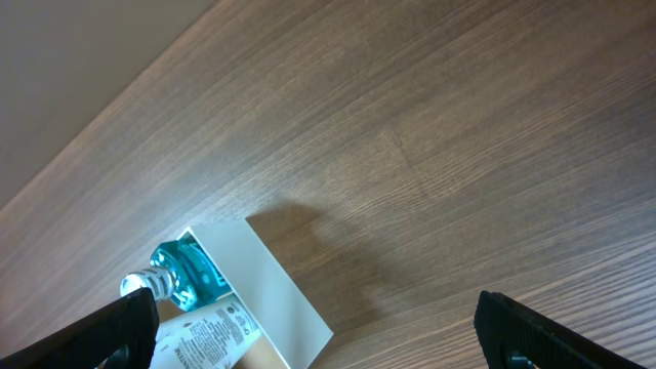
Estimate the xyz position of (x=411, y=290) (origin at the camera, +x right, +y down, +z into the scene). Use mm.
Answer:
(96, 119, 368)

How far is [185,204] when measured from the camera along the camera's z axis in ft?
1.58

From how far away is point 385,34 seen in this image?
1.262 ft

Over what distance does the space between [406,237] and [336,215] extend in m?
0.09

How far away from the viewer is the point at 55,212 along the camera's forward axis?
1.913ft

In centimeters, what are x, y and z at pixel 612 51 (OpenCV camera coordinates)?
(26.9, -12.3, 30.9)

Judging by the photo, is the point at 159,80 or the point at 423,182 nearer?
the point at 423,182

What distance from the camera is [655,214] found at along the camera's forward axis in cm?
29.5

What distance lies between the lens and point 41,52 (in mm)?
413

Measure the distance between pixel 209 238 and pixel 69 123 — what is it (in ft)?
1.24

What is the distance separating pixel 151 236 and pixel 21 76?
26.6 cm

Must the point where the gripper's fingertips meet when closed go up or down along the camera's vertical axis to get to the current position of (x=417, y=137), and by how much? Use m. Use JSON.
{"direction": "up", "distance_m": 0.085}

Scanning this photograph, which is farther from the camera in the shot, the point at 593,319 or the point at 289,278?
the point at 289,278

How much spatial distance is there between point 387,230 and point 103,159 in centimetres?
47.8

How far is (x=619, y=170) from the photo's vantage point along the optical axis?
0.999 ft

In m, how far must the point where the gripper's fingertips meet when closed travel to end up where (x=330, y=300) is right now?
0.32

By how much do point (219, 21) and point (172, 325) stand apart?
0.40 meters

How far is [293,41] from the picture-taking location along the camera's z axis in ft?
1.40

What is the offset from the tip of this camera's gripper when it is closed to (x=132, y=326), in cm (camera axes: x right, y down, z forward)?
(-4.6, 0.0, -1.6)

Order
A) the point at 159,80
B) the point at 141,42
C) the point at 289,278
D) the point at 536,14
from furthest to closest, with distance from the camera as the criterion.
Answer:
the point at 159,80 → the point at 141,42 → the point at 289,278 → the point at 536,14

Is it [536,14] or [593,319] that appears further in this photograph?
[536,14]

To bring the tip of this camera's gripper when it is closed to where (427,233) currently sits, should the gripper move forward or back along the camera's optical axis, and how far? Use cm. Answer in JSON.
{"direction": "forward", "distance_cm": 26.8}

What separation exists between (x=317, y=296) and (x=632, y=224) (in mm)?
325

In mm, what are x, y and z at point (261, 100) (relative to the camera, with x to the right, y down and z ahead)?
(-84, -109, 441)

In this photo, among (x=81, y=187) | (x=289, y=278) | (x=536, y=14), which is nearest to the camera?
(x=536, y=14)

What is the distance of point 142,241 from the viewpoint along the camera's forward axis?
0.51 meters

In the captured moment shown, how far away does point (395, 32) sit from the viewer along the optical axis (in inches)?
14.99
